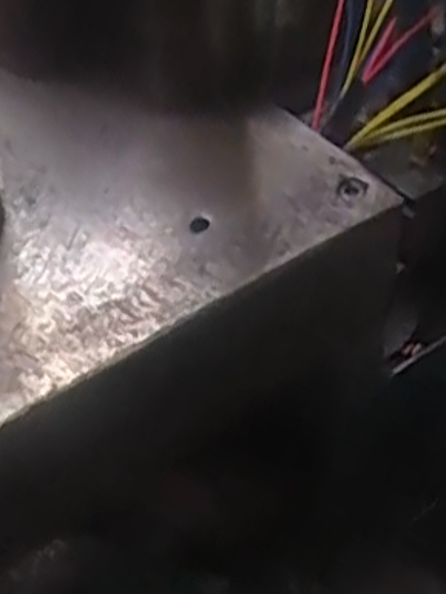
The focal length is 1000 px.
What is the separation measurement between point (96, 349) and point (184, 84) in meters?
0.261

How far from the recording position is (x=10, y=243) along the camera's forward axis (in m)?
0.628

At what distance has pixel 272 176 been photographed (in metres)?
0.668

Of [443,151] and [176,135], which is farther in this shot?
[443,151]

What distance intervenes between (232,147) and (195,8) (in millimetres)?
95

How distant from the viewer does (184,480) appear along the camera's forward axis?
847 millimetres

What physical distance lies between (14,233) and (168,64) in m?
0.190

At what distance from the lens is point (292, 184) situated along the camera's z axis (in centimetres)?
66.3

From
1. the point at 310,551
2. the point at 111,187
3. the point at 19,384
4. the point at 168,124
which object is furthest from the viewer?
the point at 310,551

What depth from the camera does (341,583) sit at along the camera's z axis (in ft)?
3.034

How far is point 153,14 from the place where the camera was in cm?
72.3

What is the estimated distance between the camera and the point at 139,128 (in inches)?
29.58

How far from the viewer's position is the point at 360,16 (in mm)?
858

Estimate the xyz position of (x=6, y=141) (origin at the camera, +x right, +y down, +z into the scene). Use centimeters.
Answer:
(-15.1, -10.8, 70.7)

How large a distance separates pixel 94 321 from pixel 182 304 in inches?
2.06

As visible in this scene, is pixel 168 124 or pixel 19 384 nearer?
pixel 19 384

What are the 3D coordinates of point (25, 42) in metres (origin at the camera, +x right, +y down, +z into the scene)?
(-0.153, -0.195, 0.792)

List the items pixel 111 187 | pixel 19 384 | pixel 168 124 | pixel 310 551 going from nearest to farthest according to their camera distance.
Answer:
pixel 19 384 → pixel 111 187 → pixel 168 124 → pixel 310 551

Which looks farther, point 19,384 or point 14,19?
point 14,19

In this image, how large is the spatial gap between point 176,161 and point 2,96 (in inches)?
5.62

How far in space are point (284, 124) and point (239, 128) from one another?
0.031 m

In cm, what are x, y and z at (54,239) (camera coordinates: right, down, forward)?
(-10.6, -3.5, 62.9)

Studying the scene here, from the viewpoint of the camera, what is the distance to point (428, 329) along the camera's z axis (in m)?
0.984
